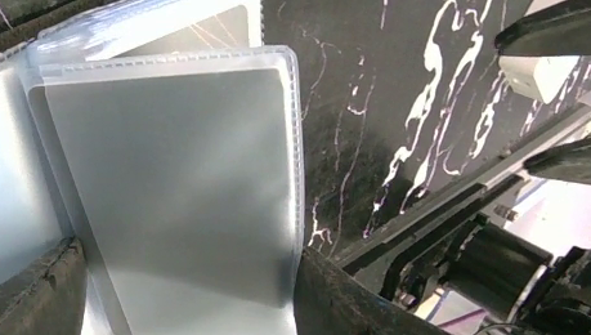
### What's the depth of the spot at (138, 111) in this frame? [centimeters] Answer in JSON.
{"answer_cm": 11.1}

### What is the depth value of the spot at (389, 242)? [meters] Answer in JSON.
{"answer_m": 0.368}

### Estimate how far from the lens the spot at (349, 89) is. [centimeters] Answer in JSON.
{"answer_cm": 24.3}

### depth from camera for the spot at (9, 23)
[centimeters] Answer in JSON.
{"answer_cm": 11.6}

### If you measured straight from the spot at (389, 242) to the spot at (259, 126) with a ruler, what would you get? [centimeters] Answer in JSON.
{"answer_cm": 27.2}

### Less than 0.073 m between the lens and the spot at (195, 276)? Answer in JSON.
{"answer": false}

